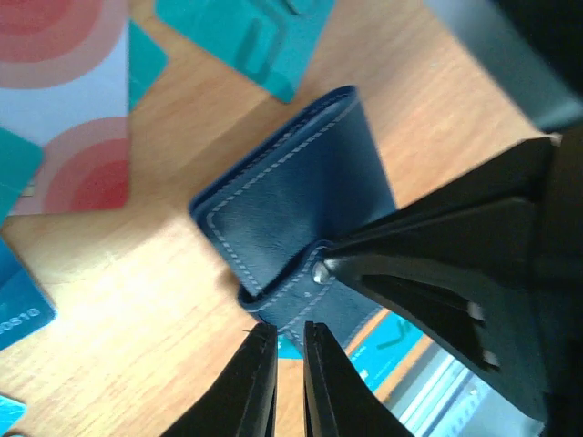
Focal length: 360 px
Question: What depth would a depth sensor at the camera report for the teal card at (392, 341)?
A. 10.6 centimeters B. 23.1 centimeters
Answer: B. 23.1 centimeters

Question: What depth would a depth sensor at the camera report for the card holder at (291, 201)?
A. 23.1 centimeters B. 12.5 centimeters C. 6.8 centimeters D. 3.7 centimeters
Answer: B. 12.5 centimeters

Question: What depth would a depth sensor at the camera report for the spot at pixel (168, 177)?
A. 7.2 centimeters B. 11.4 centimeters
Answer: B. 11.4 centimeters

Question: What depth would a depth sensor at the camera report for the spot at pixel (67, 366)?
A. 11.3 centimeters B. 36.8 centimeters C. 6.3 centimeters D. 20.4 centimeters
Answer: A. 11.3 centimeters

Question: What depth would a depth sensor at the camera report for the spot at pixel (105, 175)?
A. 10.1 centimeters B. 4.6 centimeters C. 2.1 centimeters
Answer: A. 10.1 centimeters

Question: What depth would a depth sensor at the camera report for the spot at pixel (494, 171)?
A. 5.6 centimeters B. 9.6 centimeters C. 1.9 centimeters D. 3.3 centimeters
Answer: B. 9.6 centimeters

